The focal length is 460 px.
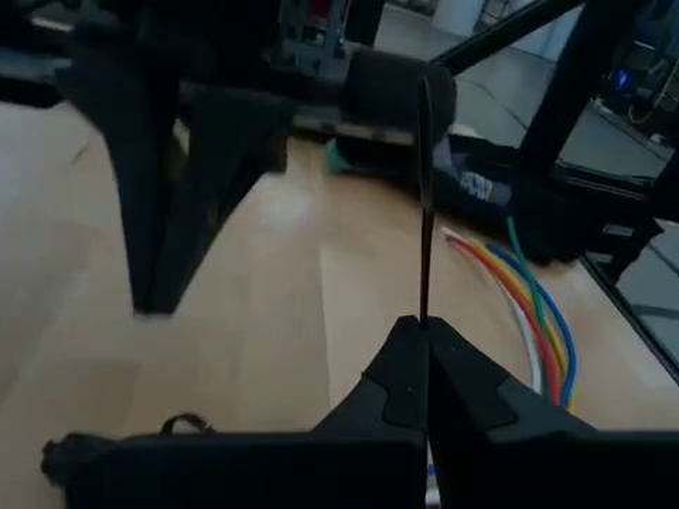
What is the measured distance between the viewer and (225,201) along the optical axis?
0.559 ft

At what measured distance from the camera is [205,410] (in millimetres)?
202

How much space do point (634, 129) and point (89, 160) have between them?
4.601m

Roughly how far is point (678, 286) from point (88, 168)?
8.289 feet

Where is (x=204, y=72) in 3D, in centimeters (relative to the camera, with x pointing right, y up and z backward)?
(-4.6, 6.3, -16.3)

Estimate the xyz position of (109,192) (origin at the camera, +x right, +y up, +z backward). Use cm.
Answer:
(-14.9, 4.0, -31.6)

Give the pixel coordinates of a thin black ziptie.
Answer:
[425,200]

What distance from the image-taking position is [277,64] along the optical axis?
16.8 centimetres

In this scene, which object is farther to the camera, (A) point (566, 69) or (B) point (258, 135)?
(A) point (566, 69)

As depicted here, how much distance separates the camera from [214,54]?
162 mm

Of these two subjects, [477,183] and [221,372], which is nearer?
[221,372]

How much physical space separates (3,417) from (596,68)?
20.42 inches

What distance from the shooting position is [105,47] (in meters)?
0.158

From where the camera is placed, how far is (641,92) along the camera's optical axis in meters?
4.085

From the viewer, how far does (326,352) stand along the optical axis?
0.244m

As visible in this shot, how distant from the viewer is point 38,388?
19.6 centimetres

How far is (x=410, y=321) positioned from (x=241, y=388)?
0.135 meters

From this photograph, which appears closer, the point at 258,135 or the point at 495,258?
the point at 258,135
